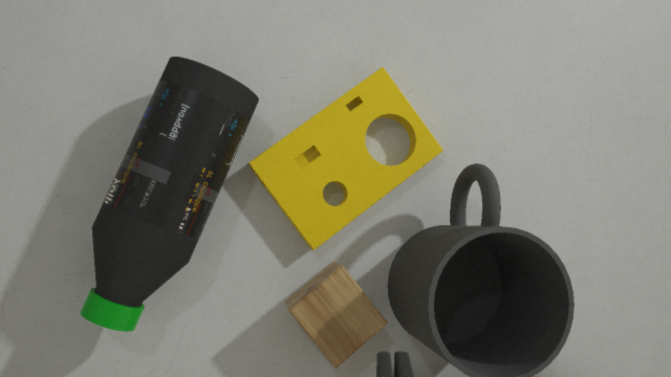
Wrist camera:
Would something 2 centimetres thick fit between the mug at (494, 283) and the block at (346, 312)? Nope.
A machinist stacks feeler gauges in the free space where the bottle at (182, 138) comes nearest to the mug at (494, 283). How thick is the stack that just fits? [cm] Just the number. 12
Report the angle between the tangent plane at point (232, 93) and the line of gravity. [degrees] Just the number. 57
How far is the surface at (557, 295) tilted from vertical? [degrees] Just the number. 0
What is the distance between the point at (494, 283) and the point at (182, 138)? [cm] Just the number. 22
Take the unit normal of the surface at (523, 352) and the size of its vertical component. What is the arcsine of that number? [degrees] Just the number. 0
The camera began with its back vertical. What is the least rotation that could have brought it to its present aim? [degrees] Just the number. 80
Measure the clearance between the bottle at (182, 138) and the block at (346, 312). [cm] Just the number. 6
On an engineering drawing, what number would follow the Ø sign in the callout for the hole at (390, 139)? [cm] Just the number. 3
